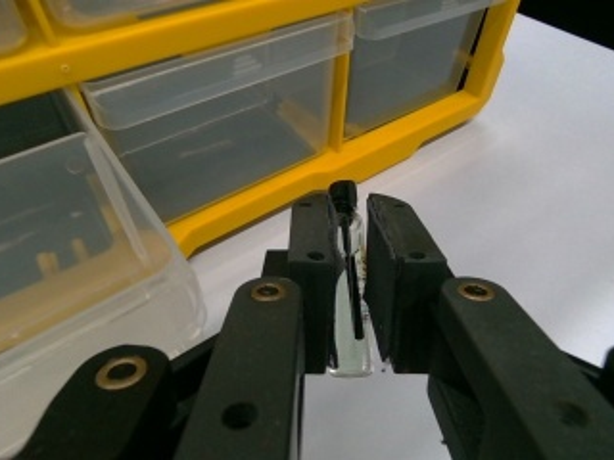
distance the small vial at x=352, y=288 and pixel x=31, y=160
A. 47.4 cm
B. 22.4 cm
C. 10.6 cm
C.
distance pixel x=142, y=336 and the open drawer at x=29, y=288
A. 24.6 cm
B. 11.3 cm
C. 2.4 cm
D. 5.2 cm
D.
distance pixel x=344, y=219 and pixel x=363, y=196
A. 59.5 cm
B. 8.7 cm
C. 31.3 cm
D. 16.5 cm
D.
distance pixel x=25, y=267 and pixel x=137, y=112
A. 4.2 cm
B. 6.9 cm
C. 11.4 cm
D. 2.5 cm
B.
